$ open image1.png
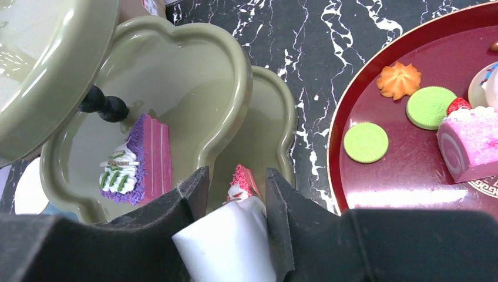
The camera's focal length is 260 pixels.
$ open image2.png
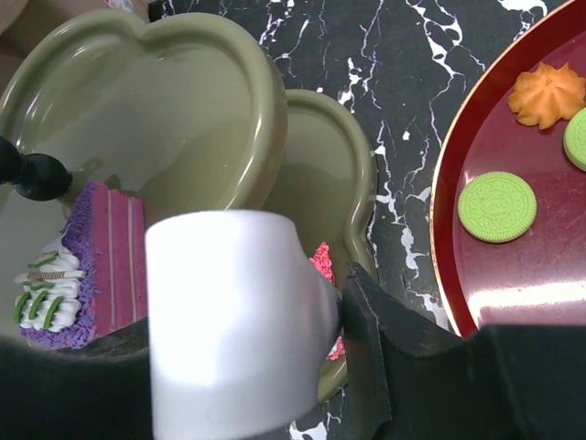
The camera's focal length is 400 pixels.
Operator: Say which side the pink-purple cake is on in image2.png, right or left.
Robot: left
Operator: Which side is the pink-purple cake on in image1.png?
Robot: right
